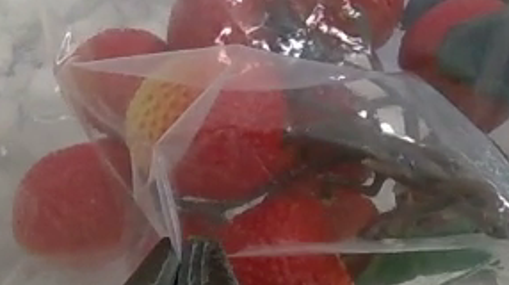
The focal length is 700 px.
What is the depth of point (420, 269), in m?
0.157
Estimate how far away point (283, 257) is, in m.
0.159
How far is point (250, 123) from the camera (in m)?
0.160
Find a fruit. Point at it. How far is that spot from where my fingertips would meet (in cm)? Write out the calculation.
Where the fingertips would meet: at (184, 253), depth ≈ 14.9 cm
Fruit: at (72, 200), depth ≈ 19.8 cm
Forward = object depth - fingertip depth = 19.8 - 14.9 = 4.9 cm
Right of the fingertips ≈ -3.4 cm
Down from the fingertips ≈ -0.9 cm
Total distance = √(forward² + right² + down²) = √(4.9² + (-3.4)² + (-0.9)²) = 6.0 cm
